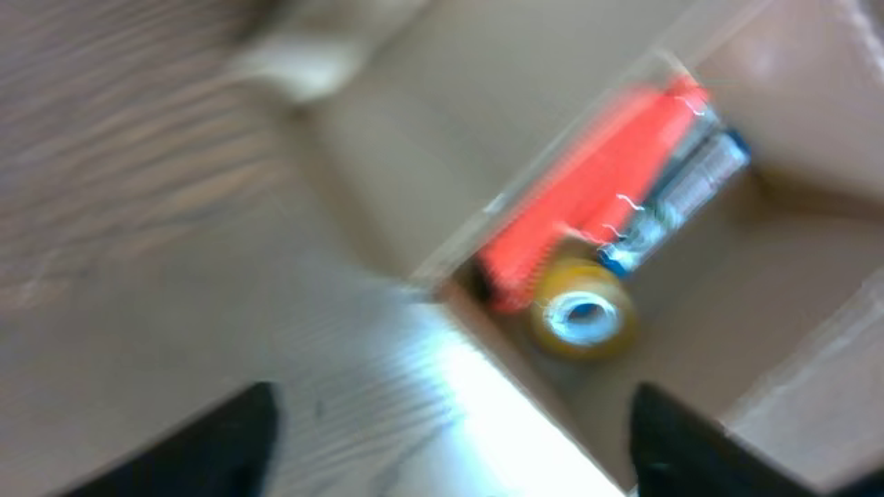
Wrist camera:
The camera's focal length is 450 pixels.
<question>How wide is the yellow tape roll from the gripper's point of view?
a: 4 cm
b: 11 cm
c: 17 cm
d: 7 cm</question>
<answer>d</answer>
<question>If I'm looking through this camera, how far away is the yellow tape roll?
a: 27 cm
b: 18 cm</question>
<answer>a</answer>
